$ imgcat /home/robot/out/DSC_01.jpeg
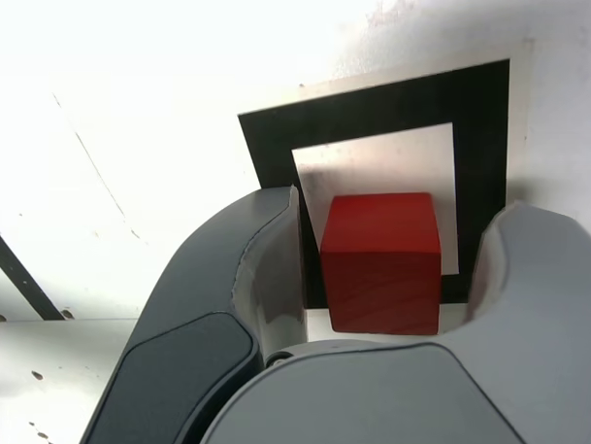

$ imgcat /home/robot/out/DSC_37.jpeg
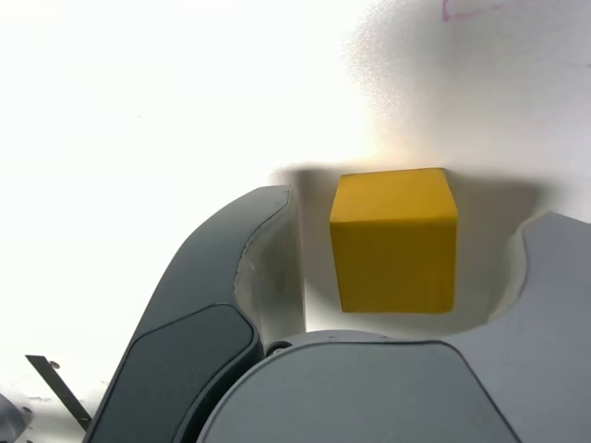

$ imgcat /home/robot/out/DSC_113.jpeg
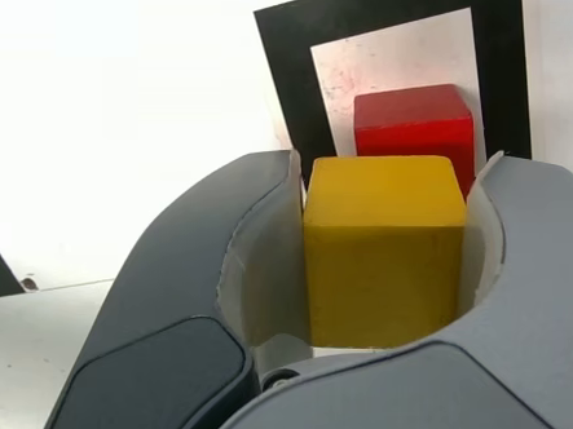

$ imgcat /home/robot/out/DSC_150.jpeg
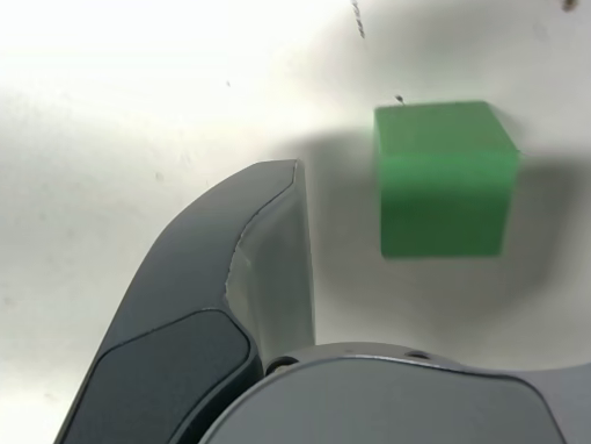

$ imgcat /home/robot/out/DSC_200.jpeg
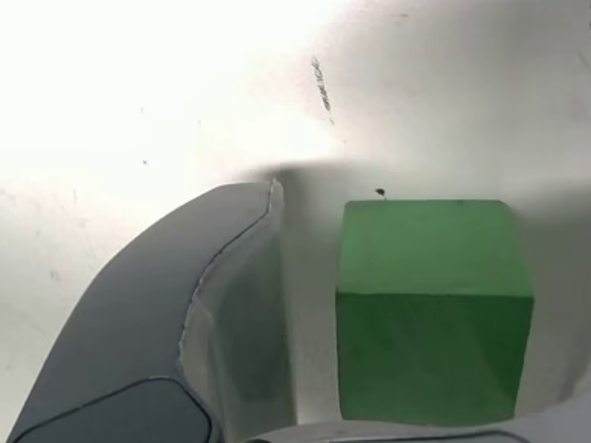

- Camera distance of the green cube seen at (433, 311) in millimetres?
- 119 millimetres.
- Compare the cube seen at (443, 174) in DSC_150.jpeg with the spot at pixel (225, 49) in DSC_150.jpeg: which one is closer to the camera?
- The cube seen at (443, 174) in DSC_150.jpeg.
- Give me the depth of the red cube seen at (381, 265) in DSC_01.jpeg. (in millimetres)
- 123 millimetres.
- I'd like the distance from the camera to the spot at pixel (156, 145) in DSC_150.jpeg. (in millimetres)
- 180 millimetres.
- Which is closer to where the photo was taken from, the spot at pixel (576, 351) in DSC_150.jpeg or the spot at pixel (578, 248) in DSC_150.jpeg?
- The spot at pixel (578, 248) in DSC_150.jpeg.
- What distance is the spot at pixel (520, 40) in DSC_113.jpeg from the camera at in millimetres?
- 185 millimetres.
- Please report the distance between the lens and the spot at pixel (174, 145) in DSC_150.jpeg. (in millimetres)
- 180 millimetres.
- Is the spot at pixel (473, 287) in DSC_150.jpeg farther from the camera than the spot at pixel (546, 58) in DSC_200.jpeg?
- Yes.
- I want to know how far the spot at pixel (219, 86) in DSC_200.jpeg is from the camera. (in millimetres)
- 144 millimetres.
